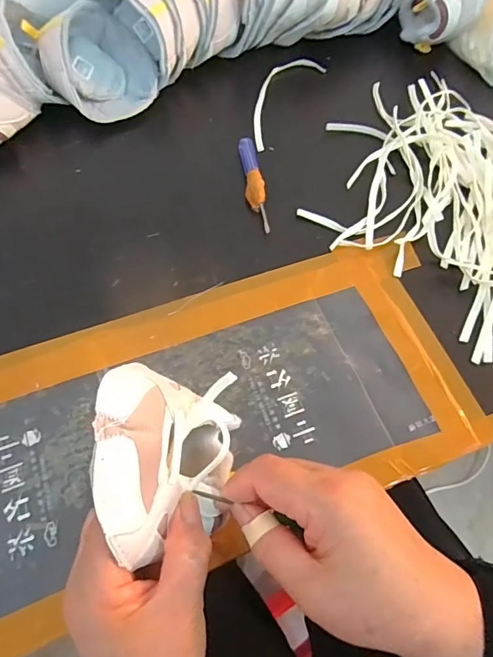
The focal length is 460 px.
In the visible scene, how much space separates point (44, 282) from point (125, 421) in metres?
0.235

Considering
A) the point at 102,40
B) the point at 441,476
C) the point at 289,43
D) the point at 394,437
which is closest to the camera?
the point at 394,437

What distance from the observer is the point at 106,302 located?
1.328ft

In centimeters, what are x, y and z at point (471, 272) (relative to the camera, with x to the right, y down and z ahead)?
(20.3, -5.1, 41.2)

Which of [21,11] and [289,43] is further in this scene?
[289,43]

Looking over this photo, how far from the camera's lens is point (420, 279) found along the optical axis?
0.420 meters

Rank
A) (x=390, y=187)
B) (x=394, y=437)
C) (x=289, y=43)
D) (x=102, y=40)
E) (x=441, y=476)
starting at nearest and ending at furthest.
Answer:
(x=394, y=437) < (x=390, y=187) < (x=102, y=40) < (x=289, y=43) < (x=441, y=476)

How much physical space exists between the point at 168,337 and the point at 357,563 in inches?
9.04

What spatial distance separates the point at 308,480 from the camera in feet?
0.788

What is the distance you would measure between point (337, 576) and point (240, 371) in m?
0.177

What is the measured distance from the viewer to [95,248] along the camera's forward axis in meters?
0.430

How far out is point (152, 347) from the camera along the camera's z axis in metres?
0.382

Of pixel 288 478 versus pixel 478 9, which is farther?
pixel 478 9

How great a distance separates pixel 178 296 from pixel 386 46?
1.533 feet

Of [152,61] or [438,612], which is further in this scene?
[152,61]

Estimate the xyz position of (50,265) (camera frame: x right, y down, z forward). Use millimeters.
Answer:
(-182, -58, 422)

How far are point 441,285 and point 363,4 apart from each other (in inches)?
14.48

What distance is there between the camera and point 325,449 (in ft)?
1.125

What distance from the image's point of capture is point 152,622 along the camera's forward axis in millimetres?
227

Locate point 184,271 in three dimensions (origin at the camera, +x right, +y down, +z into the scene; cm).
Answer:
(-5.6, -5.2, 41.5)

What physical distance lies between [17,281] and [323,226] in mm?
289

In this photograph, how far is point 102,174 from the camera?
0.477m

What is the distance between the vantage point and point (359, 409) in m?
0.357
